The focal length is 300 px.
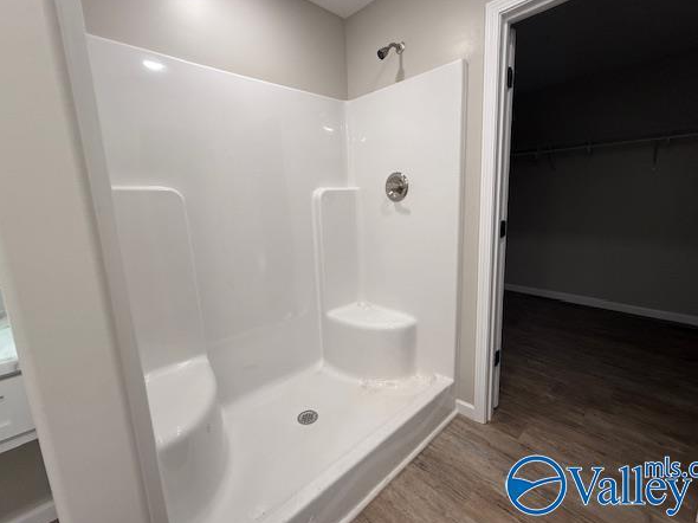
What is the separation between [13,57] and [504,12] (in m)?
1.72

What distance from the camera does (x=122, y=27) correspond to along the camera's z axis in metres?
1.28

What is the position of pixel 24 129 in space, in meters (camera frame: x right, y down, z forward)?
(-0.39, -0.16, 0.37)

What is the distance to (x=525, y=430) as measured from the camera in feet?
5.50

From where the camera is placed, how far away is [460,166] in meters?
1.57

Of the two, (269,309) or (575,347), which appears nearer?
(269,309)

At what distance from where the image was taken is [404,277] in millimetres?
1962

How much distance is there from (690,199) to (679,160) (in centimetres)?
38

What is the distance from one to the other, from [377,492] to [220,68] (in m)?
2.21

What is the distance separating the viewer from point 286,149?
182 centimetres

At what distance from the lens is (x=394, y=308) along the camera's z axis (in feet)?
6.76

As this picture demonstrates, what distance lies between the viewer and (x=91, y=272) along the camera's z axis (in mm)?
433

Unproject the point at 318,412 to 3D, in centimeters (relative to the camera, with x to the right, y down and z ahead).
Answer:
(-17, 86, 176)

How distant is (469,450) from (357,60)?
2.45 m

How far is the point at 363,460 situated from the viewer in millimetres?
1289

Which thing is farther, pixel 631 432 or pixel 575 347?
pixel 575 347

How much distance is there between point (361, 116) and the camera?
199cm

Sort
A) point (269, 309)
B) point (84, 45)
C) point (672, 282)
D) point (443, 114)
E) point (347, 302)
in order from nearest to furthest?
point (84, 45), point (443, 114), point (269, 309), point (347, 302), point (672, 282)

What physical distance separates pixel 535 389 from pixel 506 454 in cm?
68

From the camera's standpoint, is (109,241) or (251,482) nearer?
(109,241)

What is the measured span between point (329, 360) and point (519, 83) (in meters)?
3.63

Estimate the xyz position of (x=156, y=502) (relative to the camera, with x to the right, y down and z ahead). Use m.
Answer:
(-0.32, 0.41, 0.53)

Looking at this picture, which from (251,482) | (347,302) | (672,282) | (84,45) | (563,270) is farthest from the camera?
(563,270)
